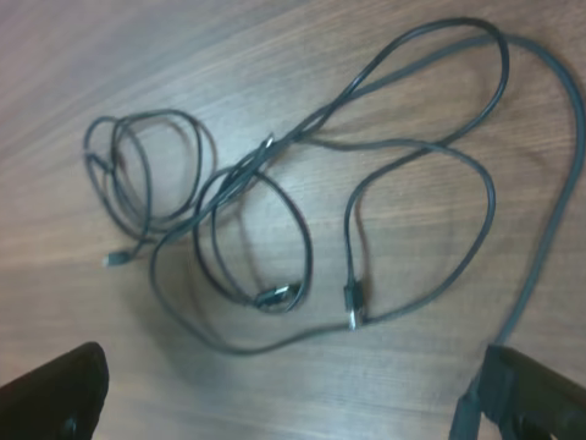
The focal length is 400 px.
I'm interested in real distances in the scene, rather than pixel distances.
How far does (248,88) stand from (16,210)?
0.372 meters

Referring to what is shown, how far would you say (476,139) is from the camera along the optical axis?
21.7 cm

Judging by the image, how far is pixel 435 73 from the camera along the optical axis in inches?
8.79

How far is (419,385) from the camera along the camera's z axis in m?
0.252

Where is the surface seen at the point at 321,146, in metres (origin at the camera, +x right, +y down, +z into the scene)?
(0.019, -0.049, 0.265)

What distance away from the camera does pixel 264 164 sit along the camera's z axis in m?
0.291

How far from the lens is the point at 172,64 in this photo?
1.064 ft

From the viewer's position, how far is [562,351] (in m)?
0.209

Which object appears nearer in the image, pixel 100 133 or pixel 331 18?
pixel 331 18

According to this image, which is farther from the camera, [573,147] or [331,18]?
[331,18]

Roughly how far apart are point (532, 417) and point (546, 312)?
0.528 ft

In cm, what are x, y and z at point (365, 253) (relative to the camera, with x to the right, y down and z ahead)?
(4.8, 2.2, 25.9)

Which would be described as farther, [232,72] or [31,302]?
[31,302]

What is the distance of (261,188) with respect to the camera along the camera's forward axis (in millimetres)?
295

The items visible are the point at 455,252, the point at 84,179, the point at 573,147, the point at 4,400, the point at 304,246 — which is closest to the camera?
the point at 4,400

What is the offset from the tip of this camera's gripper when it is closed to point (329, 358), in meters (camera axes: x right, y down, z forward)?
(0.025, 0.065, 0.190)

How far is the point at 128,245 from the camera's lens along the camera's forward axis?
15.10 inches

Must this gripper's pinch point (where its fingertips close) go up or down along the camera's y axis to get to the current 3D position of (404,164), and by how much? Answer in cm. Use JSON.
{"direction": "up", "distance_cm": 6.8}

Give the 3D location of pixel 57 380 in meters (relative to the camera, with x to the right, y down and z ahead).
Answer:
(-0.045, 0.031, 0.076)

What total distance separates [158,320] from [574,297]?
32.9cm

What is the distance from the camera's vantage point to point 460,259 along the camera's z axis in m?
0.229

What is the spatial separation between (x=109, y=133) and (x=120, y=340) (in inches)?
8.21

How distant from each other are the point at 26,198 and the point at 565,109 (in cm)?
53.0

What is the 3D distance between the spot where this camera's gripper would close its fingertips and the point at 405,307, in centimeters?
17.2

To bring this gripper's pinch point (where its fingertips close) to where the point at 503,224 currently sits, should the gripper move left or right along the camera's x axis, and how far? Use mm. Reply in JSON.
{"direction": "right", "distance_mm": 115}

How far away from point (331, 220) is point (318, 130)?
2.42 inches

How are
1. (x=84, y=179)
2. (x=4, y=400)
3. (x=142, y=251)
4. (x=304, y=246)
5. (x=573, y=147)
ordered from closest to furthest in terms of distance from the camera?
(x=4, y=400)
(x=573, y=147)
(x=304, y=246)
(x=142, y=251)
(x=84, y=179)
